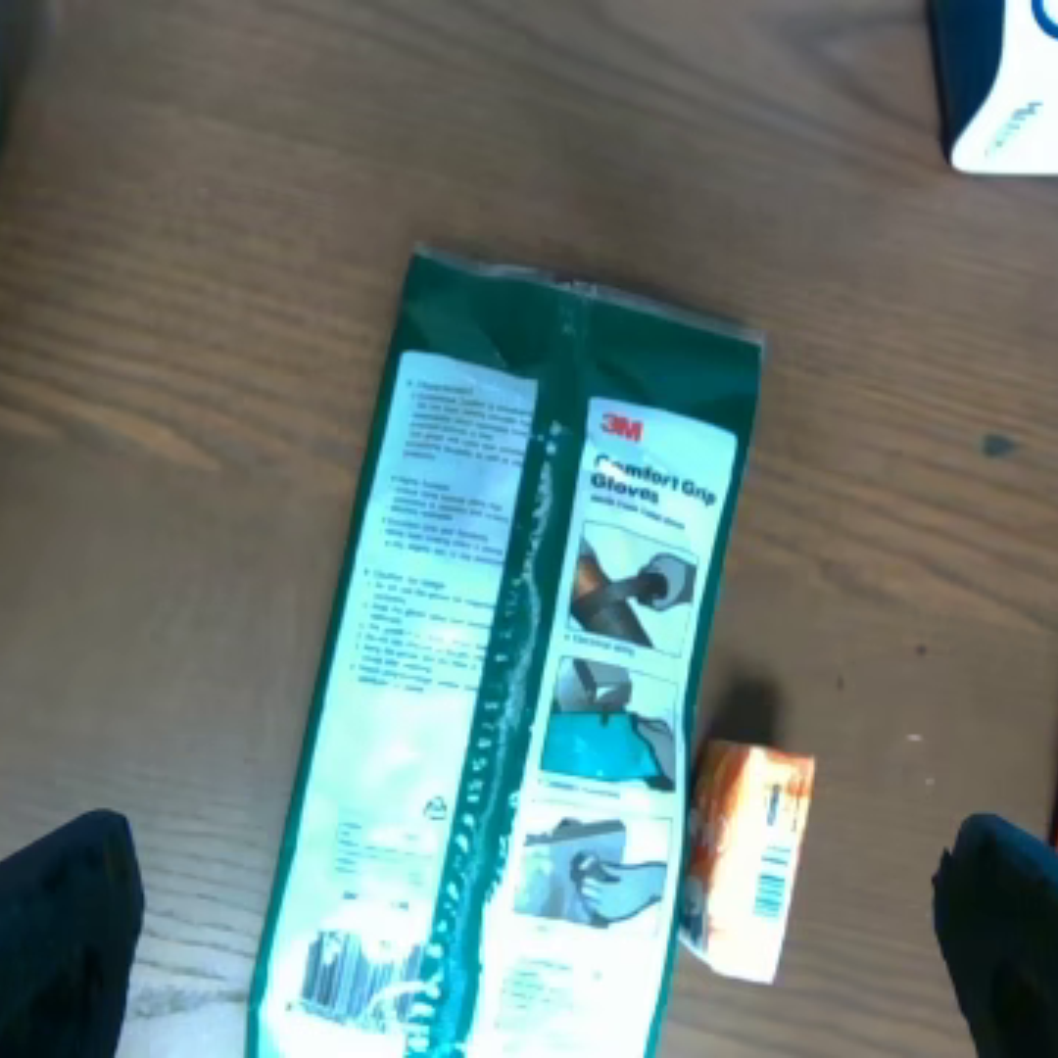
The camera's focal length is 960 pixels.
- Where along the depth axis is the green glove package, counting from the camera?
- Around 12.2 inches
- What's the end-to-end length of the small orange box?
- Around 2.9 inches
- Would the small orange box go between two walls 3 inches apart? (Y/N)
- Y
